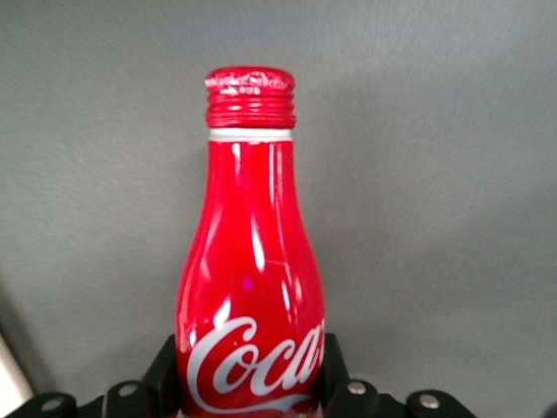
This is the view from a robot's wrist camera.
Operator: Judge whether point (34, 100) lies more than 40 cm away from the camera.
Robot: No.
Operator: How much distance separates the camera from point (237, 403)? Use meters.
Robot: 0.111 m.
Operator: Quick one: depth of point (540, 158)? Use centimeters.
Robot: 19.2 cm.
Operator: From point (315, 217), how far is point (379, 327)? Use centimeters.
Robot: 6.8 cm.
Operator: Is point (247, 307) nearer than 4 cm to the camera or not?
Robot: No.
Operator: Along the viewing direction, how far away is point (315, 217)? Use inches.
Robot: 7.7 in.
